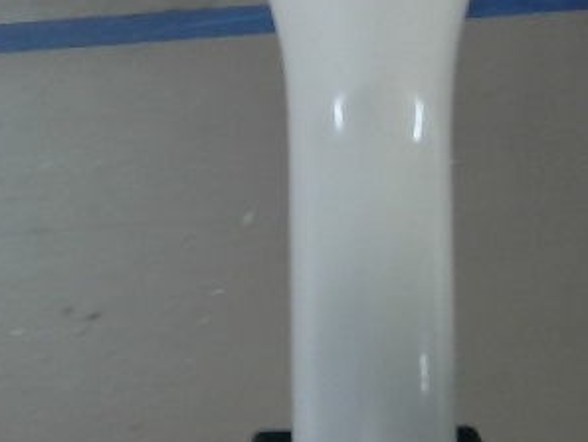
1. What's the camera depth reading for point (307, 143)? Round it.
13cm
2. Along the viewing direction, how far away is point (177, 14)? Round it.
30cm
3. Estimate how far from the lens point (527, 405) is. Round it.
37cm
